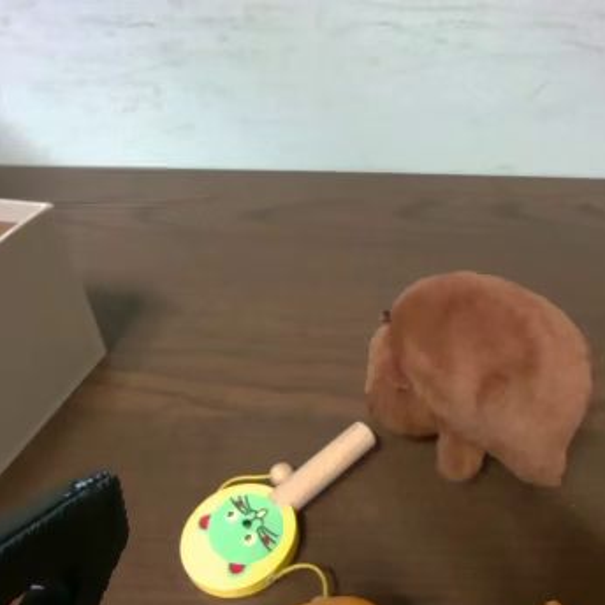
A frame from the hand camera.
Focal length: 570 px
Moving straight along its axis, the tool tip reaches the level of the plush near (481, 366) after 14 centimeters.
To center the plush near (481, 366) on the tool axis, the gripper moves 4 centimeters to the right and 5 centimeters down.
